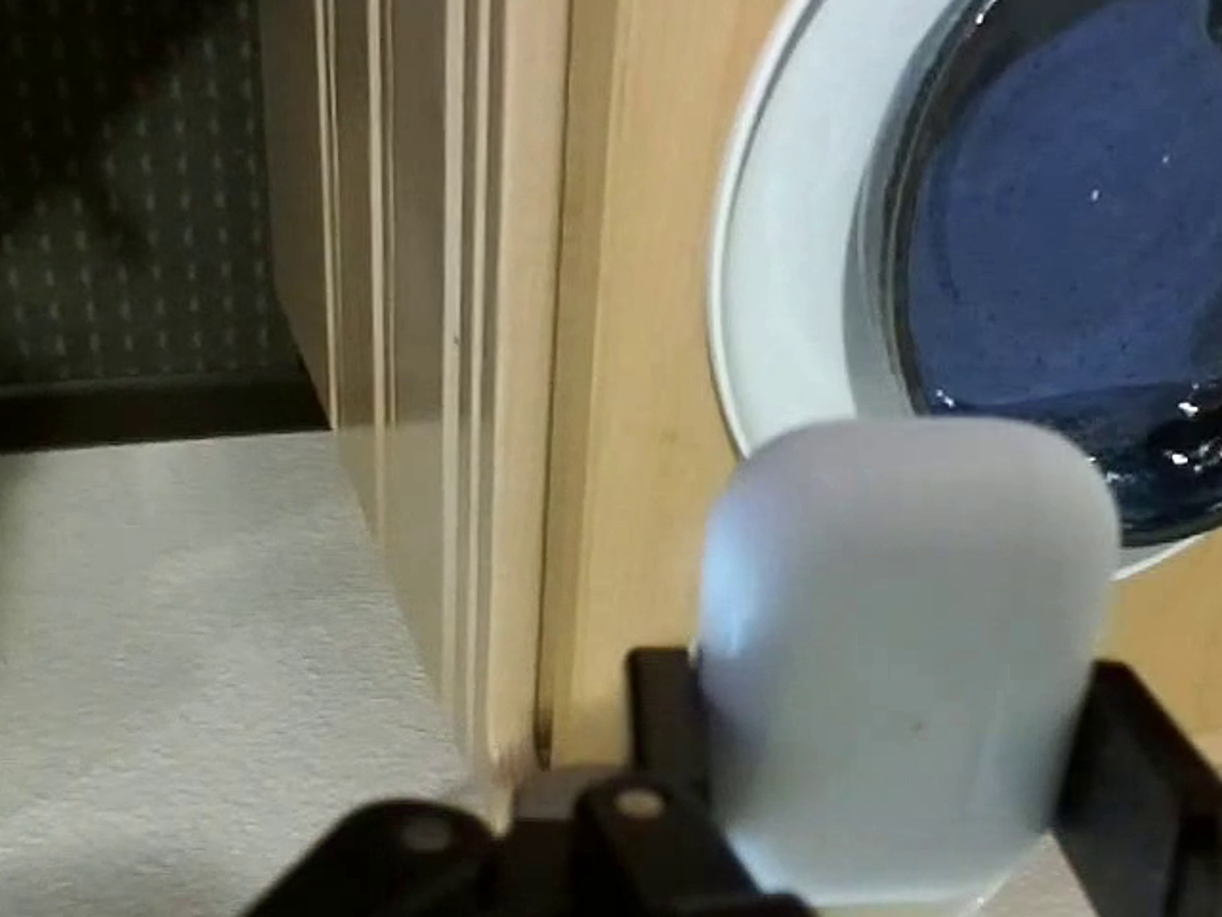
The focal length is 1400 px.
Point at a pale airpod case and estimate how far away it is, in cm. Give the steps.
Position in the image: (911, 619)
Opposite edges: (695, 654), (1077, 712)
Span in pixels = sqrt((1077 - 695)^2 + (712 - 654)^2) = 386 px
Physical span ≈ 4.3 cm
Distance = focal length * physical span / span in pixels = 1400 * 4.3 / 386 = 15.6 cm
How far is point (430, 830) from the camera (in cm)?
11.6
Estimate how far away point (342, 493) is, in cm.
99.9
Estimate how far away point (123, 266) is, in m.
1.059
